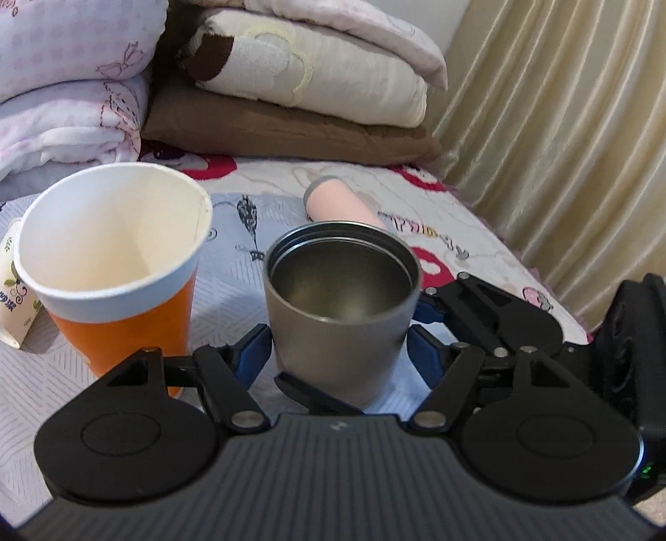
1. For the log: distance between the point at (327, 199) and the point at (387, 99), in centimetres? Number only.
33.1
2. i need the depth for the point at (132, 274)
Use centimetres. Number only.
14.9
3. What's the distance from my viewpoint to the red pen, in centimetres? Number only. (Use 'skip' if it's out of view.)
skip
